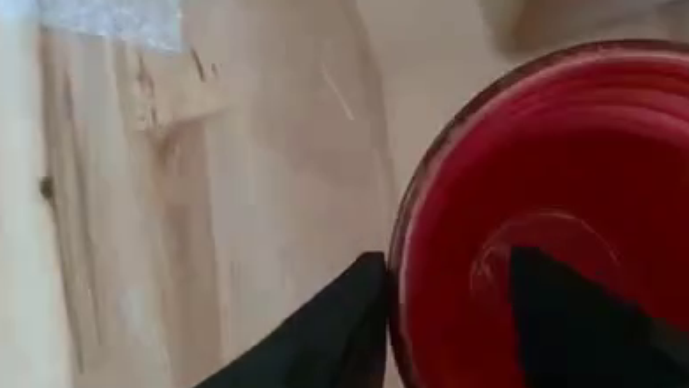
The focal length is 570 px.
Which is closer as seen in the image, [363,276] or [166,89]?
[363,276]

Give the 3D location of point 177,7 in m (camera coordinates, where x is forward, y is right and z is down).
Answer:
(0.227, -0.064, -0.072)

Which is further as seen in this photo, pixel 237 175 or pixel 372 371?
pixel 237 175

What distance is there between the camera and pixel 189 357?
20.1 centimetres

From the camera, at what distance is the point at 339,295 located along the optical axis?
84mm

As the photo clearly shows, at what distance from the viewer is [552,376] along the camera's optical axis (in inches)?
3.10

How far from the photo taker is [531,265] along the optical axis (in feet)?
0.308

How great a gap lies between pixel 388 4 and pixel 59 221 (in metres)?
0.145

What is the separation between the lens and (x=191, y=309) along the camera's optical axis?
0.670ft

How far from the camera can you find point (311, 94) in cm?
21.1

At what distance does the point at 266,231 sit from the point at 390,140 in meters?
0.054

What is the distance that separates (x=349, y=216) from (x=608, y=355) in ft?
0.456

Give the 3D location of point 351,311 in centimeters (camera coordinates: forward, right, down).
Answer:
(7.8, 0.1, 1.6)

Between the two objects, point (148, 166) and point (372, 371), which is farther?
point (148, 166)

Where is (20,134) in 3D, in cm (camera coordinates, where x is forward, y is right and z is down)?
(22.8, -12.3, -2.3)

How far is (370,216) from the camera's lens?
7.82 inches

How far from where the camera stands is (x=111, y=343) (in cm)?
20.7

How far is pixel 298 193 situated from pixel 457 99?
6.5 cm

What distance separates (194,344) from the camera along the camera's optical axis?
0.662 ft

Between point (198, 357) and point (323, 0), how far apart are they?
0.136 metres

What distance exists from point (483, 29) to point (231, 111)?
97mm
